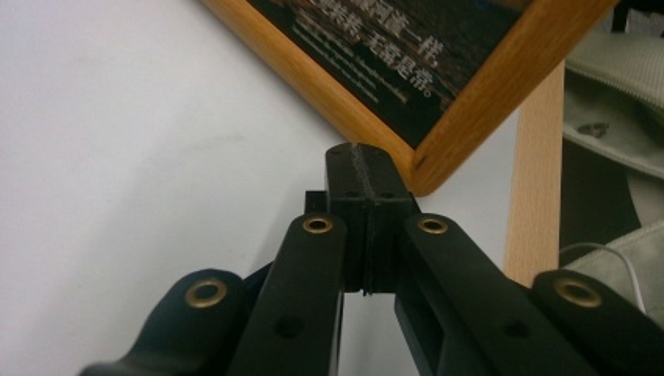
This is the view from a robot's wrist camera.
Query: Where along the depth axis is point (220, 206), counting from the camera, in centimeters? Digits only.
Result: 12.4
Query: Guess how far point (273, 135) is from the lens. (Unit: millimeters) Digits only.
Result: 140
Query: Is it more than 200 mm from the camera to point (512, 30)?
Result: nope
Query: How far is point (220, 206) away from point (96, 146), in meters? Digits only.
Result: 0.055
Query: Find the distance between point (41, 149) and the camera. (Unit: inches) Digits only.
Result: 5.0
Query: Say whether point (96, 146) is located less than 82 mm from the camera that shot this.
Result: nope
